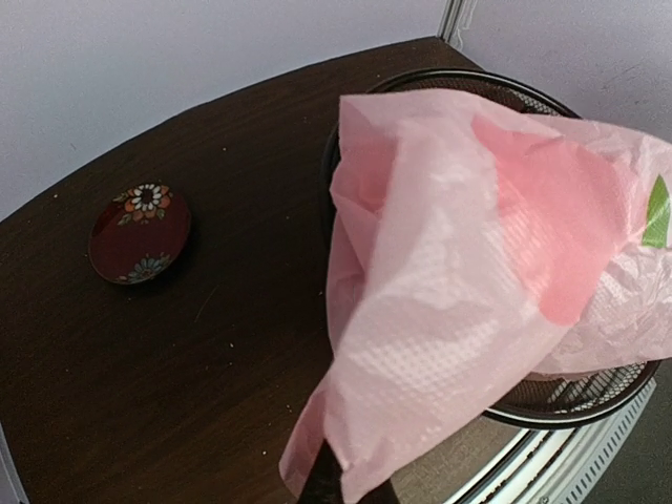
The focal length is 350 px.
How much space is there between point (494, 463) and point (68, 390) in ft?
1.724

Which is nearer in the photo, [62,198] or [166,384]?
[166,384]

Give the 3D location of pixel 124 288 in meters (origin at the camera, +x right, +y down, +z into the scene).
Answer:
(-0.286, 0.033, 0.397)

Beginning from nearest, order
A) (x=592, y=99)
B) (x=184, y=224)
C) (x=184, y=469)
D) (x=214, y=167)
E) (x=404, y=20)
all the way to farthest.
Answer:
(x=184, y=469) < (x=184, y=224) < (x=214, y=167) < (x=592, y=99) < (x=404, y=20)

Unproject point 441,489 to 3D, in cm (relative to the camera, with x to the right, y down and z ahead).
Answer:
(10.7, 25.2, 32.8)

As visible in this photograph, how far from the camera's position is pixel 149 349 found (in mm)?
368

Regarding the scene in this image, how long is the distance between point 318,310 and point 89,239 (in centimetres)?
33.4

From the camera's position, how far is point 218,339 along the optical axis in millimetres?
383

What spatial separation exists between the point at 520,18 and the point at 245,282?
2.584 ft

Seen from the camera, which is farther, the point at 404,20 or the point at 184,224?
the point at 404,20

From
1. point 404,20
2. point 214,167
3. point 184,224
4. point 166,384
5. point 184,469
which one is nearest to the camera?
point 184,469

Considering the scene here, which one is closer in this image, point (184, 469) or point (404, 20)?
point (184, 469)

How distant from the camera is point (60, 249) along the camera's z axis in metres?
0.409

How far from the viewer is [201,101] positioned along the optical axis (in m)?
0.560

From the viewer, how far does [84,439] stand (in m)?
0.306

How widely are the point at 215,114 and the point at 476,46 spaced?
0.656 metres

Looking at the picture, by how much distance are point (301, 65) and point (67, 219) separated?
0.517 metres

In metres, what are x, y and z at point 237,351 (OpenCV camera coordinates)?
(-0.122, 0.100, 0.380)

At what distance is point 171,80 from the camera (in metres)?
0.489

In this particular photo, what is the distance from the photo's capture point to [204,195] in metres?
0.469

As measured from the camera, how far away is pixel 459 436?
1.174 feet

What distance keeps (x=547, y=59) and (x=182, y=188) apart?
0.774 meters

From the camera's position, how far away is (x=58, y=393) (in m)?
0.324
